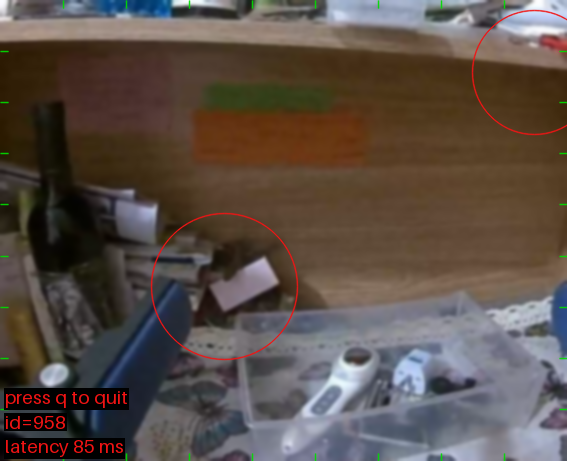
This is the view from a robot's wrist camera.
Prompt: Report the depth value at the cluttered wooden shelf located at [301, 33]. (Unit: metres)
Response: about 0.257 m

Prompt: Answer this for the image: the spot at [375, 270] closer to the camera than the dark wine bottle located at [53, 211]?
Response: no

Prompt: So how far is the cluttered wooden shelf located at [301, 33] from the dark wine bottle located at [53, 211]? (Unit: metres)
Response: about 0.245 m

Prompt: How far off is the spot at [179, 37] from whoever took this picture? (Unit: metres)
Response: about 0.254 m

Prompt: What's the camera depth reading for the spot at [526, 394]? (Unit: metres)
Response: about 0.328 m

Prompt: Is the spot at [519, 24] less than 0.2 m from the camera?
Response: no

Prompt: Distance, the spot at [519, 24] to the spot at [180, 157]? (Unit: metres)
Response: about 0.391 m

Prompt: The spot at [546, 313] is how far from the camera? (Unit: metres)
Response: about 0.507 m

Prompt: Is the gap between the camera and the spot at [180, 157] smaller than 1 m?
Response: yes

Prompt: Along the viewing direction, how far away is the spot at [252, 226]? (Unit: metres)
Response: about 0.536 m

